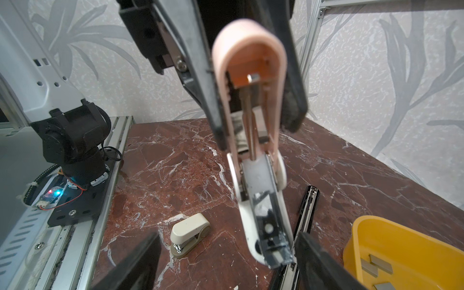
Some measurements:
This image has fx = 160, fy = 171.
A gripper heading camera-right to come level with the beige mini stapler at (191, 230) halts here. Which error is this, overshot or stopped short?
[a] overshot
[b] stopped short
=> a
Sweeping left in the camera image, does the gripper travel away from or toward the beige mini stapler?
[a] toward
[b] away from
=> a
